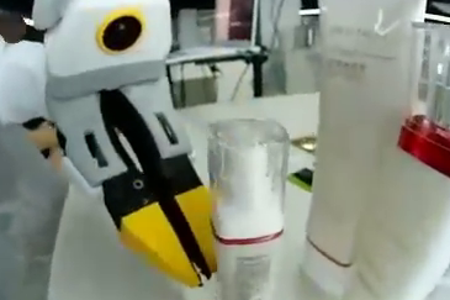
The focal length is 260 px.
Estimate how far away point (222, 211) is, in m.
0.095
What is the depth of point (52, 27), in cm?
9.4
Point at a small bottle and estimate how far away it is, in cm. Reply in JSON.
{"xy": [248, 148], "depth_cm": 7.9}
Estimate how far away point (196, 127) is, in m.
0.471
